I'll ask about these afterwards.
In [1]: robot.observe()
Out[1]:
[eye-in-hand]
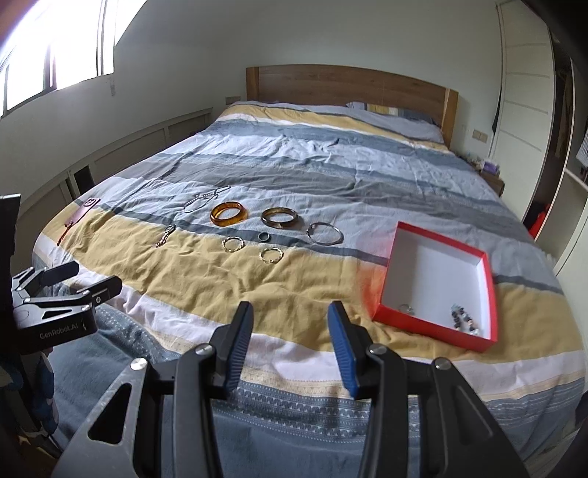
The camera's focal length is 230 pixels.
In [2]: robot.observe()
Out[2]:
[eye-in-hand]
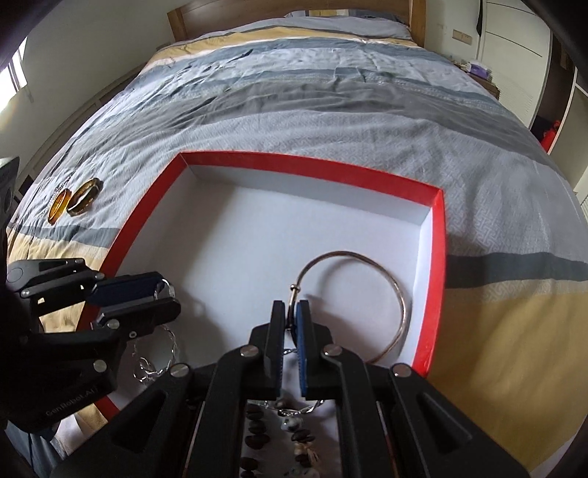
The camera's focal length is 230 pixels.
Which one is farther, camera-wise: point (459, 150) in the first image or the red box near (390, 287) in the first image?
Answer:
point (459, 150) in the first image
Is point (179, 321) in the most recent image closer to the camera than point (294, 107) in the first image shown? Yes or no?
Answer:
yes
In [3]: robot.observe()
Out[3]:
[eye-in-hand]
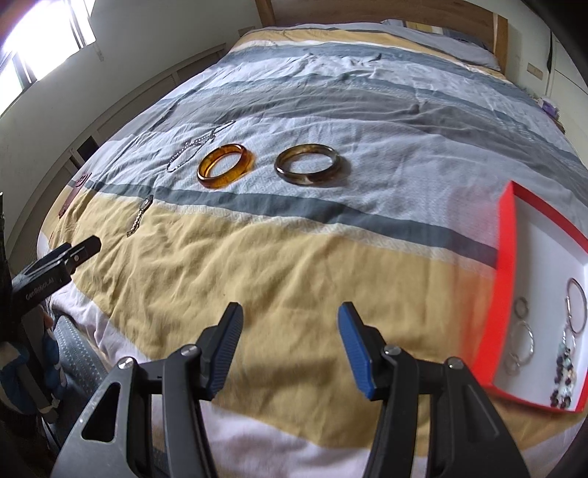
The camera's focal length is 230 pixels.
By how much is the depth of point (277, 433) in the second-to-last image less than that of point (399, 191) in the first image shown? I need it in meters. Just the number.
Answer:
0.495
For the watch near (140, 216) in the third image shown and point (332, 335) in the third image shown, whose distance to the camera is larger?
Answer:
watch near (140, 216) in the third image shown
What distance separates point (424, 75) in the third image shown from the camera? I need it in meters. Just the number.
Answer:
0.425
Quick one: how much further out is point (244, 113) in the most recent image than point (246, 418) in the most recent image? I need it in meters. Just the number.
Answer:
0.237
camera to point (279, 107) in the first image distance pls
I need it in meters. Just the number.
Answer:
1.441
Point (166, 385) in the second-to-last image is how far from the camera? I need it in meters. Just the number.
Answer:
0.054
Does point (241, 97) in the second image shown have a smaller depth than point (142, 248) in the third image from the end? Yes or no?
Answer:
yes
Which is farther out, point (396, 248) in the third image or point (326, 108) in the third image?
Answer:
point (326, 108) in the third image
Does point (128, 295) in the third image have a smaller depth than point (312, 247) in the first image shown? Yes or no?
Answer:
yes
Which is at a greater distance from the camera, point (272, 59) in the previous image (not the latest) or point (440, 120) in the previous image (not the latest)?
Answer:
point (272, 59) in the previous image (not the latest)
